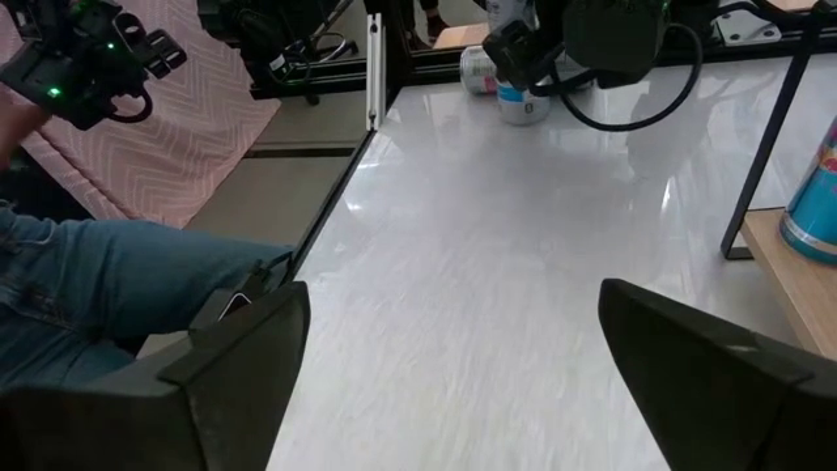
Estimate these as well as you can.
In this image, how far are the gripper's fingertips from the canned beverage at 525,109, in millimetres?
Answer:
I estimate 420 millimeters.
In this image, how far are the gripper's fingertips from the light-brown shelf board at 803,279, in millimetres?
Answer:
I estimate 259 millimeters.
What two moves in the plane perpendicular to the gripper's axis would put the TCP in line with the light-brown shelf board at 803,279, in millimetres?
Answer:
It's 218 millimeters to the right and 55 millimeters down in the gripper's frame.
